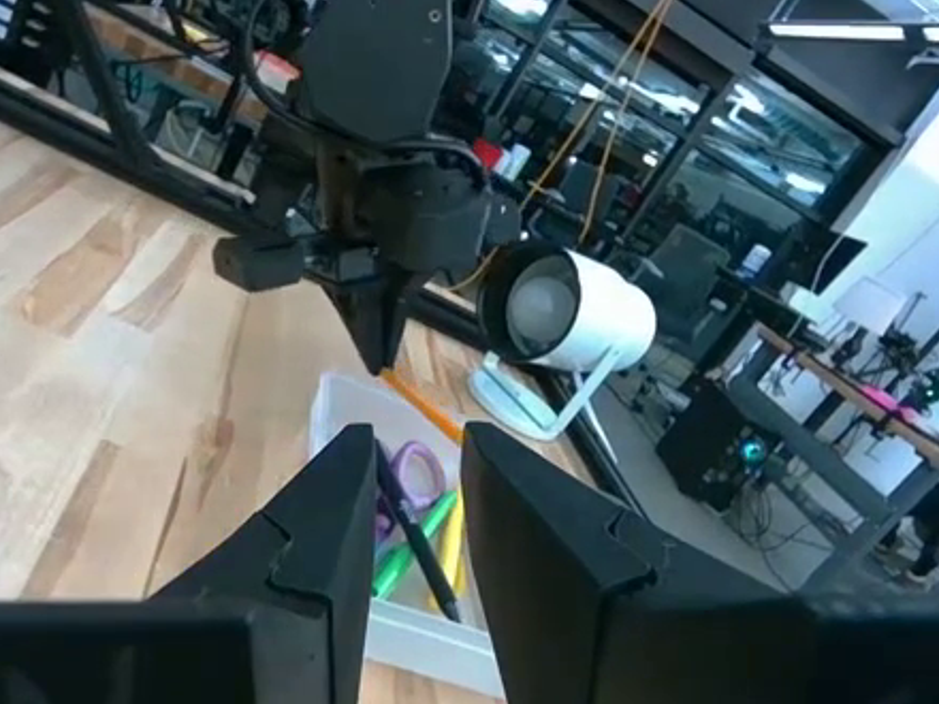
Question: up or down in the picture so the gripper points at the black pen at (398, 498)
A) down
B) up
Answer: A

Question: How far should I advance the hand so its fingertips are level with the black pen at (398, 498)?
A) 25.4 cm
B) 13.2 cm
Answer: A

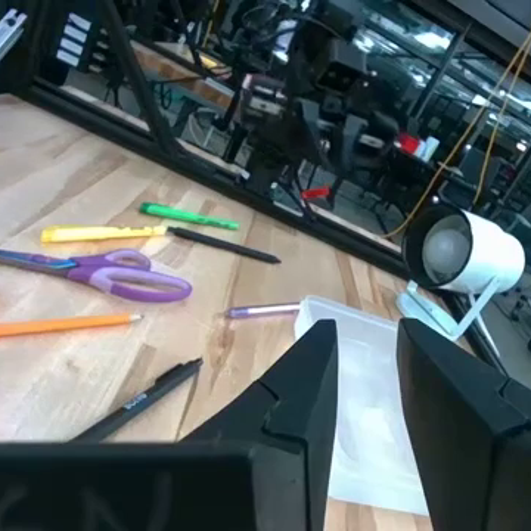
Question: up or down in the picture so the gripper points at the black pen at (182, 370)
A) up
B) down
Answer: B

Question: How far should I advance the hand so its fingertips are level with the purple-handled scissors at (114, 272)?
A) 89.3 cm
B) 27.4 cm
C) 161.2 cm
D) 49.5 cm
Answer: B

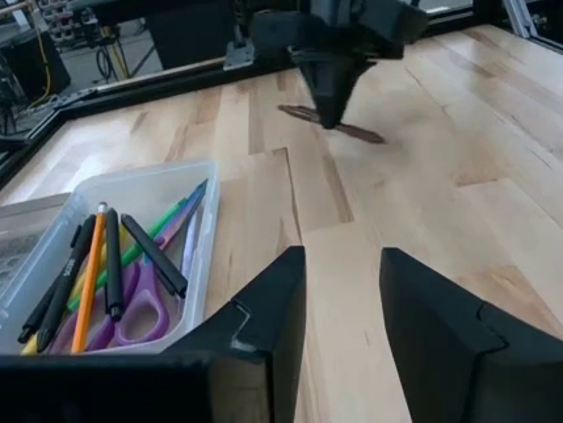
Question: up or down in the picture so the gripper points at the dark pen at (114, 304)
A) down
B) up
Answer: A

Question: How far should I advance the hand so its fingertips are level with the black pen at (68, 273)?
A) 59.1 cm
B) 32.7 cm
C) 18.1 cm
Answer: C

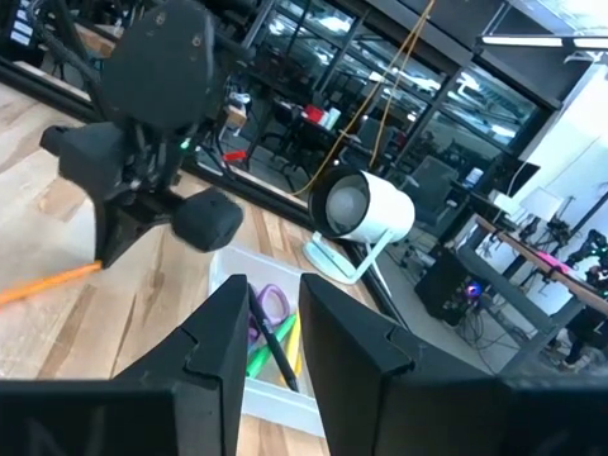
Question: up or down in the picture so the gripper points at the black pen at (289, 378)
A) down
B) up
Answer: A

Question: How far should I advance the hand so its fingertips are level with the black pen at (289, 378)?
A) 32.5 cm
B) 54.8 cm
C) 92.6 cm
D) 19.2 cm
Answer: D

